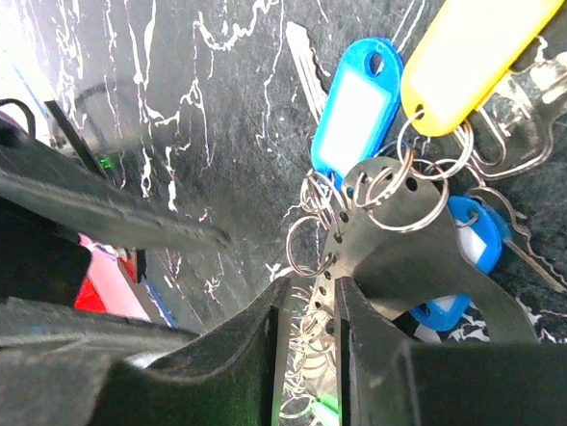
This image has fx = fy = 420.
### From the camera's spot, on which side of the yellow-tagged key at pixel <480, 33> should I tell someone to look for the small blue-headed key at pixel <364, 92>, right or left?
left

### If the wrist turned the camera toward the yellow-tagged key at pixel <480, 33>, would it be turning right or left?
right

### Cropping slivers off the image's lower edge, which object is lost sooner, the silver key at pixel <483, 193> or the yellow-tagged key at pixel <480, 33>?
the silver key

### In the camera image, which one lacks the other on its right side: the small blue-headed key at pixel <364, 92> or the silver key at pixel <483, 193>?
the silver key

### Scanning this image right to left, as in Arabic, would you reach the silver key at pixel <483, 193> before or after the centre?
before

